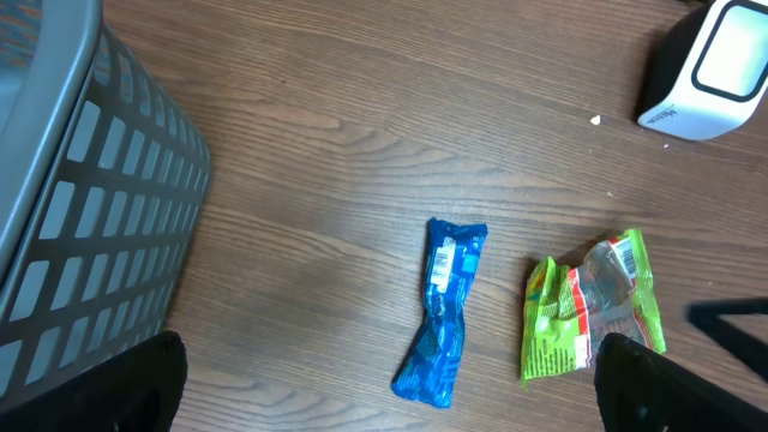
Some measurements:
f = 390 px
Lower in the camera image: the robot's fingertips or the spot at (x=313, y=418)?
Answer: the spot at (x=313, y=418)
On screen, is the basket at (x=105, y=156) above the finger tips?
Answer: yes
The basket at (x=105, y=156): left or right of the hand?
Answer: left
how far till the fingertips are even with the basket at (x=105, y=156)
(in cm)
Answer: 12.3
